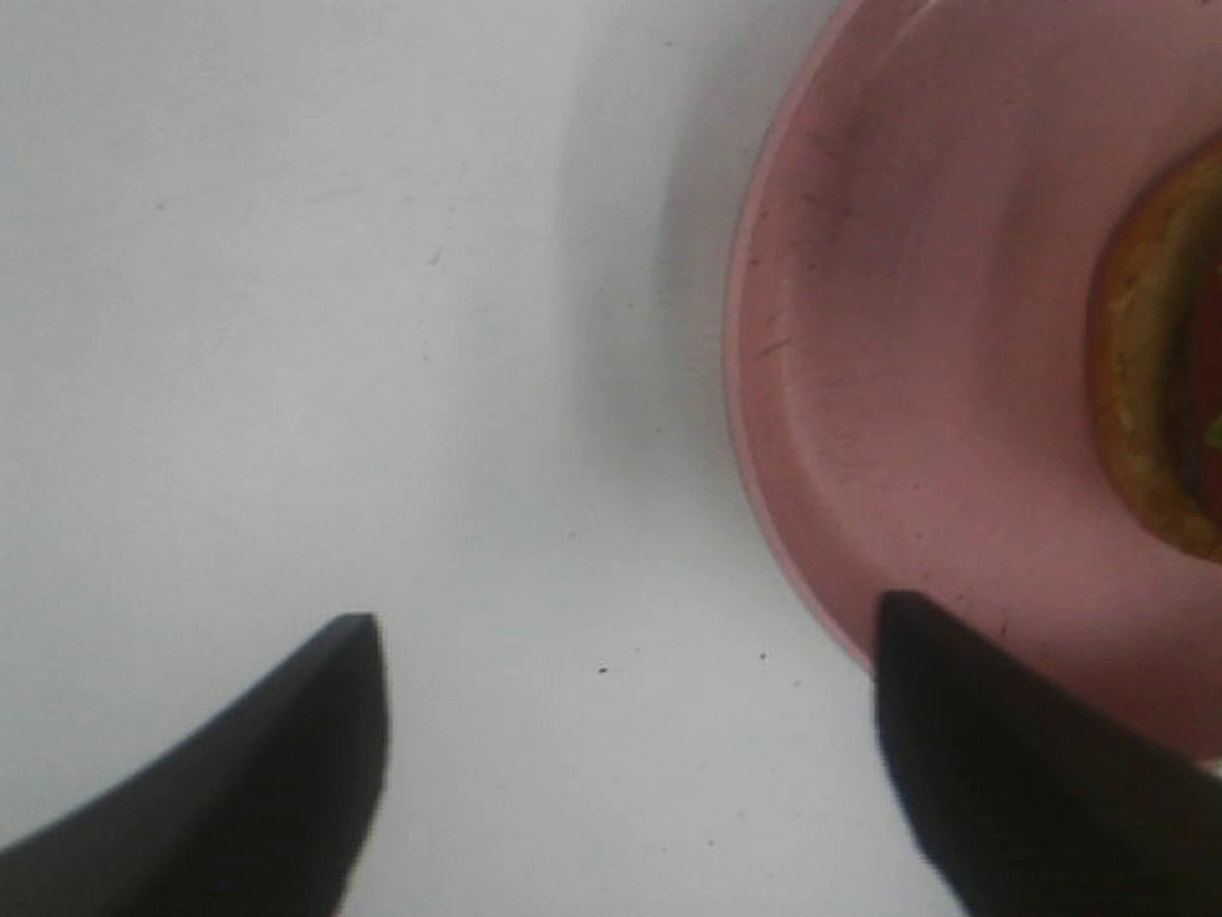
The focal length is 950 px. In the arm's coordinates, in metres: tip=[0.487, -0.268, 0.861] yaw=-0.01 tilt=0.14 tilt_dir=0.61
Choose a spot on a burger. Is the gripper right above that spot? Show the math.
Burger: pixel (1156, 365)
Where the gripper would land: (549, 426)
Error right in the picture ~ 0.126 m
Error up in the picture ~ 0.020 m
Picture right, in the arm's axes = (cos(yaw), sin(yaw)) = (cos(-0.01), sin(-0.01)) = (1.000, -0.010)
Picture up, in the arm's axes = (-sin(yaw), cos(yaw)) = (0.010, 1.000)
Move = error right * picture right + error up * picture up = 0.126 * (1.000, -0.010) + 0.020 * (0.010, 1.000) = (0.126, 0.019) m
Goal = tip + move = (0.487, -0.268) + (0.126, 0.019) = (0.613, -0.249) m
Length of the move = sqrt(0.126**2 + 0.019**2) = 0.127 m
Lined up (within 0.02 m)? 0.127 >= 0.02, so no
